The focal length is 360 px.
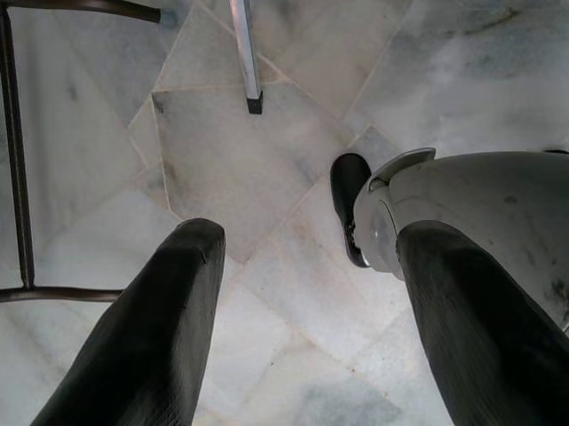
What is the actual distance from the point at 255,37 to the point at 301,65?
0.088 m

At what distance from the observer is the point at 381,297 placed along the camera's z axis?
2.074ft

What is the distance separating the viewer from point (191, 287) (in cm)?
6.8

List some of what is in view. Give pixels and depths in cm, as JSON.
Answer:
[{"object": "marble floor", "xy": [268, 169], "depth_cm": 62.0}]

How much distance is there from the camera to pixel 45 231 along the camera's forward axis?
674 millimetres

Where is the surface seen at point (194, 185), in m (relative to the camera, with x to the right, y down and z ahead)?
(-0.166, -0.050, 0.636)

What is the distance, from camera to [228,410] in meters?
0.696

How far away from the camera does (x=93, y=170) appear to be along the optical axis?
2.126 feet

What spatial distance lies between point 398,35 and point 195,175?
409mm

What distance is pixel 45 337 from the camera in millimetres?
719

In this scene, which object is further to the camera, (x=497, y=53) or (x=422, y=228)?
(x=497, y=53)

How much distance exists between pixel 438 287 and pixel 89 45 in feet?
2.362

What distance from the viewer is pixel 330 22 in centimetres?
57.1

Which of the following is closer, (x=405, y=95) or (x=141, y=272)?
(x=141, y=272)

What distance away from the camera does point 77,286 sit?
690mm

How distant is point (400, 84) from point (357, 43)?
9.6 cm

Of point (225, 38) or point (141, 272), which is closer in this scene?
point (141, 272)

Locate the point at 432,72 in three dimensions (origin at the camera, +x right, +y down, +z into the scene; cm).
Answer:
(23.2, -22.6, 57.0)
